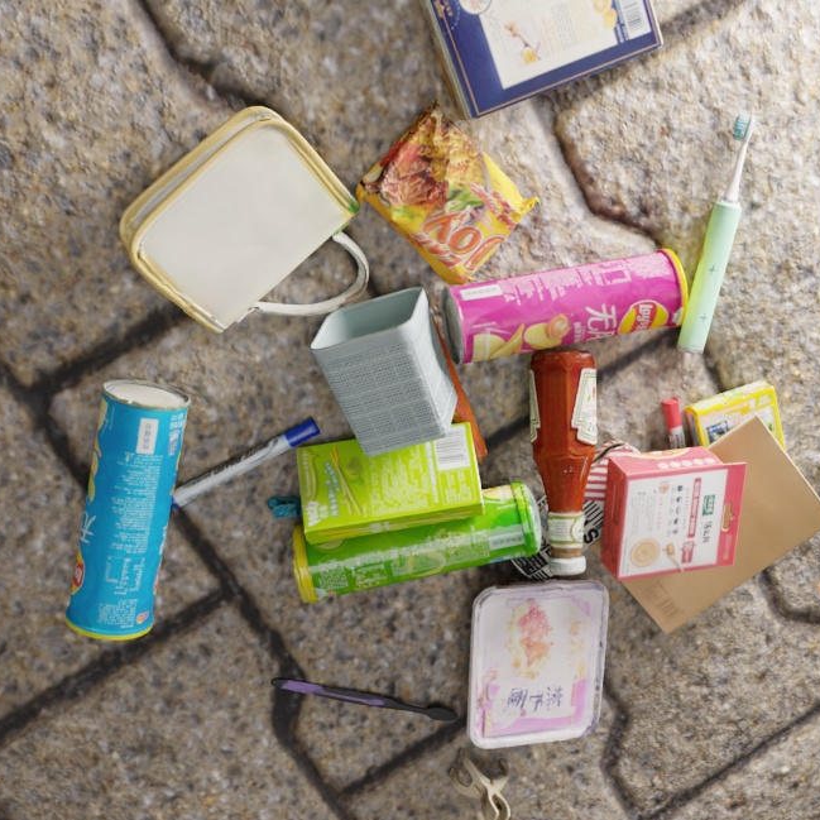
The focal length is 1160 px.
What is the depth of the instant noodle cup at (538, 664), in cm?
114.7
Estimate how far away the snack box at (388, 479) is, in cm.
102.1
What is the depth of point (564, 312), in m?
0.995
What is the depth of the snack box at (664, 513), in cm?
110.5
